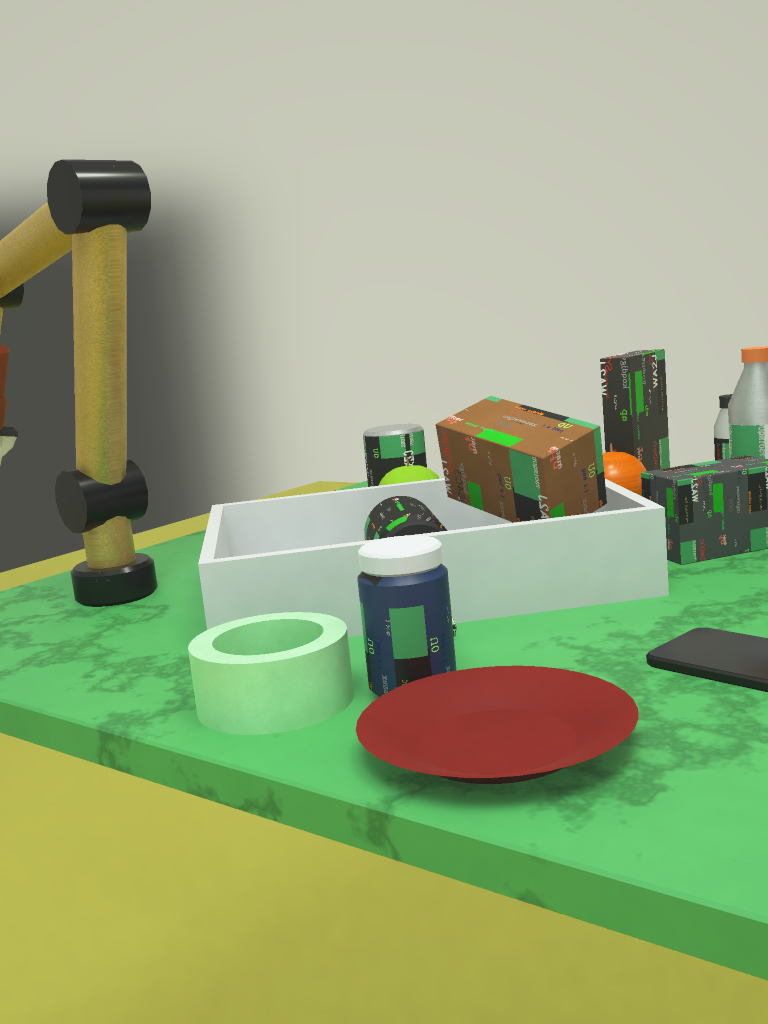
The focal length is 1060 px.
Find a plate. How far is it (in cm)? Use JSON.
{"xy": [497, 723], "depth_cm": 65.0}
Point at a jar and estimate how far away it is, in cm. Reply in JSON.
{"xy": [405, 611], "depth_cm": 68.8}
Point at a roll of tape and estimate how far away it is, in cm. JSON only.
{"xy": [273, 678], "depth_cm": 67.3}
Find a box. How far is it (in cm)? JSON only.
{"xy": [522, 461], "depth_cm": 89.0}
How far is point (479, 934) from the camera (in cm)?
201.8
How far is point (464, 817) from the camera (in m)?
0.547
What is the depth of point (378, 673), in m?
0.706
